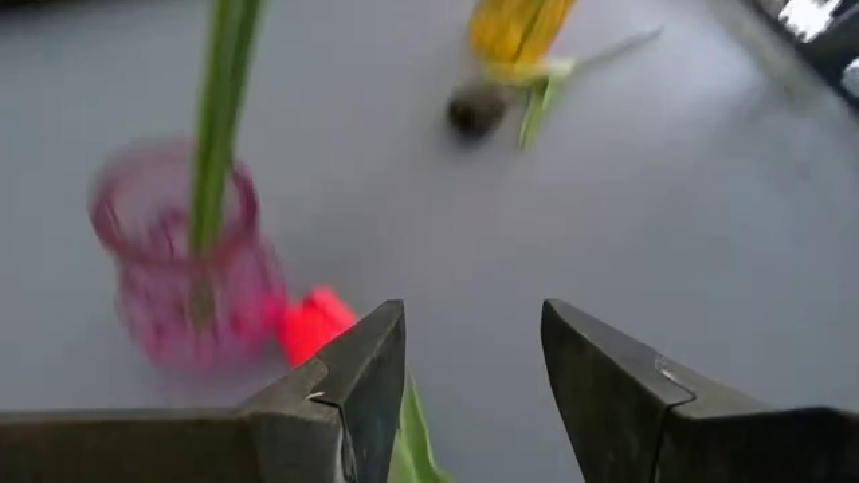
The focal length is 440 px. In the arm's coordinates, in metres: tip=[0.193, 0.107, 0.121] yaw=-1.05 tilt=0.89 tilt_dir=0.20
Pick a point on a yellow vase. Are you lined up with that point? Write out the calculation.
Yellow vase: pixel (514, 27)
Spot straight below the gripper: (361, 395)
Gap right in the image ≈ 0.081 m
Gap up in the image ≈ 0.252 m
Image right, in the arm's axes = (cos(yaw), sin(yaw)) = (cos(-1.05), sin(-1.05)) = (0.498, -0.867)
Image up, in the arm's axes = (-sin(yaw), cos(yaw)) = (0.867, 0.498)
Move = gap right * image right + gap up * image up = 0.081 * (0.498, -0.867) + 0.252 * (0.867, 0.498) = (0.259, 0.055) m
Goal = tip + move = (0.193, 0.107) + (0.259, 0.055) = (0.452, 0.162) m
Length of the move = sqrt(0.259^2 + 0.055^2) = 0.265 m
Lined up (within 0.02 m)? 0.265 >= 0.02, so no
